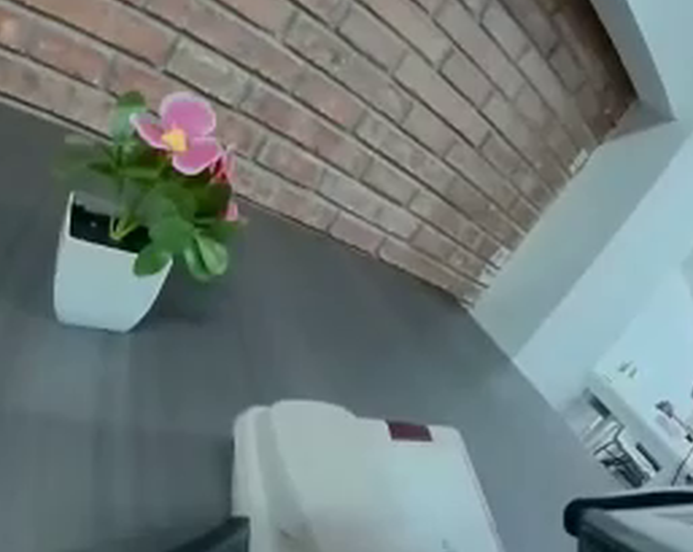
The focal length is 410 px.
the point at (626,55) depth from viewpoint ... 66.4 centimeters
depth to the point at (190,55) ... 53.2 centimeters
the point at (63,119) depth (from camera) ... 51.2 centimeters
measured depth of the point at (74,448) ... 18.3 centimeters
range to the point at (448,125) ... 72.4 centimeters
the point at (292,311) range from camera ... 44.2 centimeters
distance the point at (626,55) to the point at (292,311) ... 82.1 centimeters
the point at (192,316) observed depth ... 33.5 centimeters
